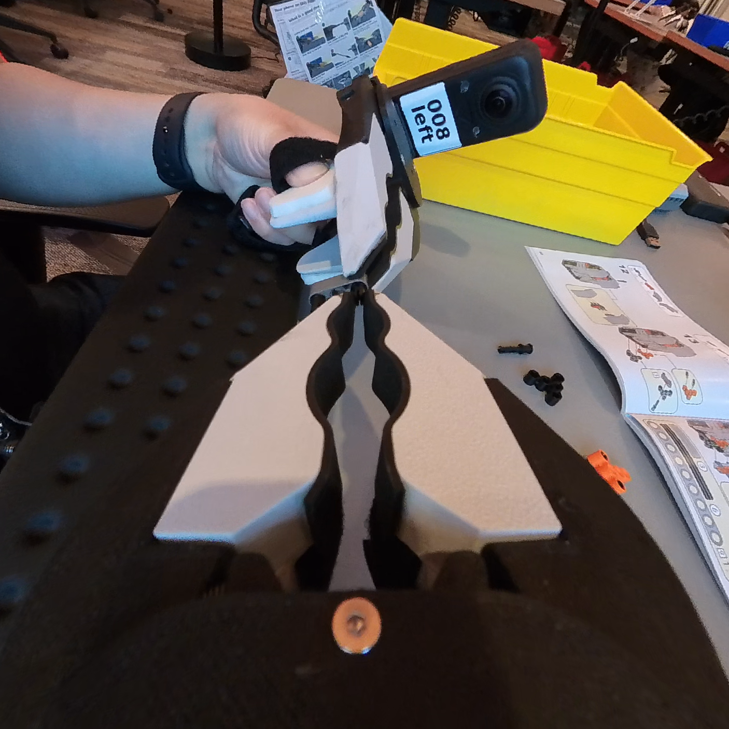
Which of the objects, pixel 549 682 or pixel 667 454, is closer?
pixel 549 682

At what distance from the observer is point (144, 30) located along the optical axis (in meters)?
2.40

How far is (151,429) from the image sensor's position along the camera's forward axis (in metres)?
0.18

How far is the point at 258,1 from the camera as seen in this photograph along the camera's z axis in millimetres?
1708

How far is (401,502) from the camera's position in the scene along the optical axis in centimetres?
7.2

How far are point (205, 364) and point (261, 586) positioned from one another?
16.2 cm

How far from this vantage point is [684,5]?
2.81 m

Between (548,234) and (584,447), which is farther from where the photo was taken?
(548,234)

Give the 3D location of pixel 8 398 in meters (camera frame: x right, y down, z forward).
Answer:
(-0.195, 0.017, 0.229)

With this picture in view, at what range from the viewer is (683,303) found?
1.260 feet

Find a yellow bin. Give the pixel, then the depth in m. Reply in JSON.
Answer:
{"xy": [566, 159], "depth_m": 0.353}

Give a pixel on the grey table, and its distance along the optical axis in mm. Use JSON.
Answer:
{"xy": [485, 295], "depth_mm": 327}

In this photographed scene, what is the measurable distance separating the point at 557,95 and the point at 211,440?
0.59m

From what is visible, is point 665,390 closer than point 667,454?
No

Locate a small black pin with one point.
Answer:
(356,290)

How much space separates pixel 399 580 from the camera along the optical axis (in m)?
0.19

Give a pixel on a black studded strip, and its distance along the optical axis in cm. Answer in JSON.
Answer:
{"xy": [167, 354], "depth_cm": 20.4}

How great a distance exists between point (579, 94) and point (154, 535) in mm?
618

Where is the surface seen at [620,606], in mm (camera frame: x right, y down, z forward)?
(34, 32, 58)

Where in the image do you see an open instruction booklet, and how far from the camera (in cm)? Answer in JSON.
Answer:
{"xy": [685, 380], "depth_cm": 28.9}

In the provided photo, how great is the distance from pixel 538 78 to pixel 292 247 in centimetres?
17.1

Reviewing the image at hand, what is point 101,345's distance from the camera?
199mm
